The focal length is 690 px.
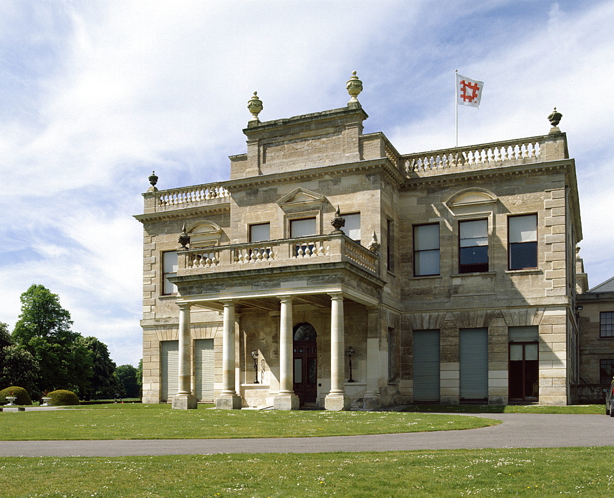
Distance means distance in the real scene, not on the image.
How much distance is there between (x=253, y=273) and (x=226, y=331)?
2993 millimetres

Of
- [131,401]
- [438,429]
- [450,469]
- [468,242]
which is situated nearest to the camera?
[450,469]

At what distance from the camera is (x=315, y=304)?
30.5 meters

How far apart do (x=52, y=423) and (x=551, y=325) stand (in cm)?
2073

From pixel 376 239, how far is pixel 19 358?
1435 inches

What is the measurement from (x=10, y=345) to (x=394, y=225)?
38290mm

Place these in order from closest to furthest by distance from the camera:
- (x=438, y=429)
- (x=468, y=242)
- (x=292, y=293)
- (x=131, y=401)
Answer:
(x=438, y=429) → (x=292, y=293) → (x=468, y=242) → (x=131, y=401)

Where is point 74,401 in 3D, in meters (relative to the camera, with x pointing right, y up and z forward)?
(-12.75, -8.39, 37.75)

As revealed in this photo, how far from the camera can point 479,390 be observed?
102 ft

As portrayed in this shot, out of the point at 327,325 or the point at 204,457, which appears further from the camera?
the point at 327,325

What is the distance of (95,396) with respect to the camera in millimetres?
77438

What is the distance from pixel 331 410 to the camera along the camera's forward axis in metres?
26.3

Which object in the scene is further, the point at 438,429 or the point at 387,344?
the point at 387,344

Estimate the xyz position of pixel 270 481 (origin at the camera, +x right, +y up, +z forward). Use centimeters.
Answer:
(-55, -351, 1038)

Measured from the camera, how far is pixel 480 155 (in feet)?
106

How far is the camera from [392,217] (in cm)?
3216

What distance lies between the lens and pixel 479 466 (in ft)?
37.5

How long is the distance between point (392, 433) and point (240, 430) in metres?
4.10

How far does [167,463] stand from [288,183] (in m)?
21.9

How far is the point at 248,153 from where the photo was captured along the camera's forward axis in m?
33.9

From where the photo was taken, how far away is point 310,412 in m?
25.0

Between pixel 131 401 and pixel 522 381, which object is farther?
pixel 131 401

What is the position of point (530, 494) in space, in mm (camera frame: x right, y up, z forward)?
(3089, -3399, 9523)
